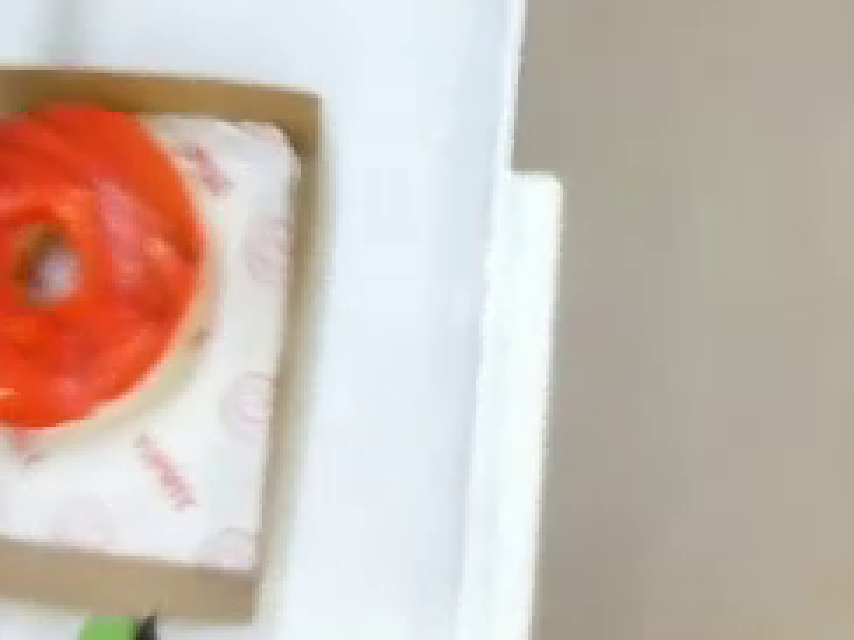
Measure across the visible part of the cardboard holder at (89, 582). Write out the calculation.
Real size ≈ 14.9 cm
Edges: (45, 603), (111, 76)
Size in pixels = √((111 - 45)² + (603 - 76)²) = 531 px
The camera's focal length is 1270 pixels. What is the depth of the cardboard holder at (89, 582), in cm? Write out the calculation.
Distance from the camera = focal length × real size / size in pixels = 1270 × 14.9 / 531 = 35.6 cm
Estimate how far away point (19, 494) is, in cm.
35.4
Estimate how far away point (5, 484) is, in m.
0.355
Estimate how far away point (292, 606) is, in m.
0.340
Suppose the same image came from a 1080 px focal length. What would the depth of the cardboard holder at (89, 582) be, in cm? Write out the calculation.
Distance from the camera = focal length × real size / size in pixels = 1080 × 14.9 / 531 = 30.3 cm
